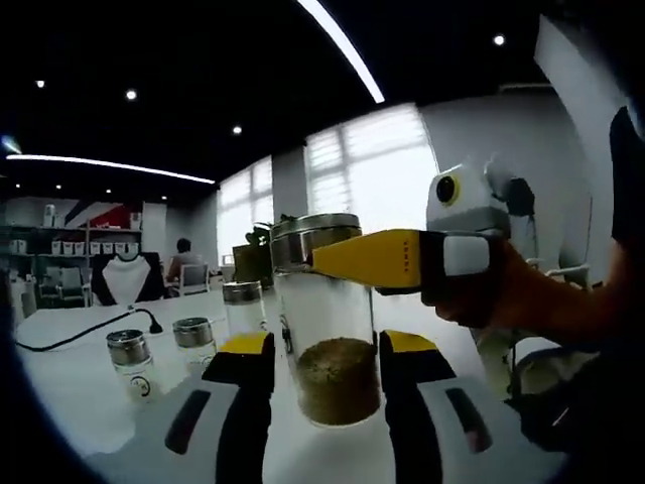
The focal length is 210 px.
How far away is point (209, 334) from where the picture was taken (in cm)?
18.0

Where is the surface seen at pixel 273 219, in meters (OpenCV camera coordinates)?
(-0.850, -0.327, 3.172)

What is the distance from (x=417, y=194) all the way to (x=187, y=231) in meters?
5.201

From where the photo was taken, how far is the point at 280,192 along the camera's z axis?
310.9cm

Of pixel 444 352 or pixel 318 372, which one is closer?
pixel 318 372

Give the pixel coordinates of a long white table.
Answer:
[81, 378]

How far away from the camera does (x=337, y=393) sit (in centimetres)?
8.9

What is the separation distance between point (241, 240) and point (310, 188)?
5.509ft

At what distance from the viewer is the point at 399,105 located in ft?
7.416

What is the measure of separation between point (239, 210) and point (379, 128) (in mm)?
2768

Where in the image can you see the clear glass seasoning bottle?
[328, 333]

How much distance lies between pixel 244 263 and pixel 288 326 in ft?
3.417

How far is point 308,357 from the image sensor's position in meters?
0.094

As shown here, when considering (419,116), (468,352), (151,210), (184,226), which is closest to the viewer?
(468,352)

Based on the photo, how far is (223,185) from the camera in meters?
3.968

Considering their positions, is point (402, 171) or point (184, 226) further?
point (184, 226)

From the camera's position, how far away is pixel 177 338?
158 mm

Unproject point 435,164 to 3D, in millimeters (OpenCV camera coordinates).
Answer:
(1195, -846, 2048)

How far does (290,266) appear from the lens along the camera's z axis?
9.8cm
